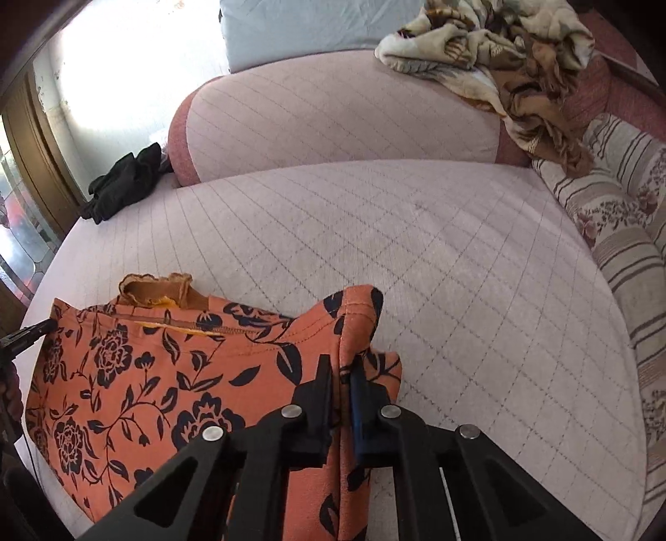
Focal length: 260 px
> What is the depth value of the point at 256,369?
about 0.177 meters
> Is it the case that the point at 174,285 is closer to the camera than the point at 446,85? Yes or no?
yes
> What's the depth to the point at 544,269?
about 0.233 meters
